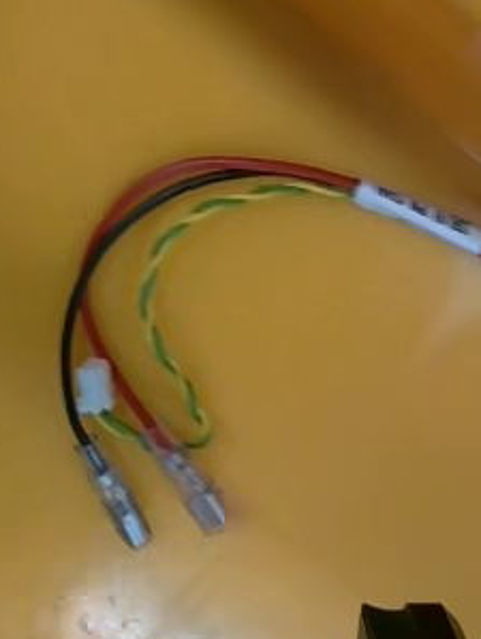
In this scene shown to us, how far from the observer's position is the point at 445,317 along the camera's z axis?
151mm

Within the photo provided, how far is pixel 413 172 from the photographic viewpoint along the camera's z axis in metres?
0.14

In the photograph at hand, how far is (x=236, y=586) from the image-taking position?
0.556 ft

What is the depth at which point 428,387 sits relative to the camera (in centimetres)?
15.6

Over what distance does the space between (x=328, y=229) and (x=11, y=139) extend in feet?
0.18

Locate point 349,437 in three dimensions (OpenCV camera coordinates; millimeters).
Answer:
(19, 21, 159)

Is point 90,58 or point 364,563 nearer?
point 90,58

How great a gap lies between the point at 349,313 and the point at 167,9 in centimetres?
6.0

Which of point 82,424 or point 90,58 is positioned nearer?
point 90,58

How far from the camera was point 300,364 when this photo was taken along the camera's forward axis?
0.500 feet

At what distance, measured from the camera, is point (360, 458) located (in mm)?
160

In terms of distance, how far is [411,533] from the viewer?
167 mm

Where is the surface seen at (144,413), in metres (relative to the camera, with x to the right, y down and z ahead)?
(-0.017, 0.016, 0.153)

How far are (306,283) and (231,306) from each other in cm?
1.3

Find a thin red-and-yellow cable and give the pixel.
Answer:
[415, 216]

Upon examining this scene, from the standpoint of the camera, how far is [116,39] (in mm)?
129

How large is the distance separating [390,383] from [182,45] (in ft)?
0.23
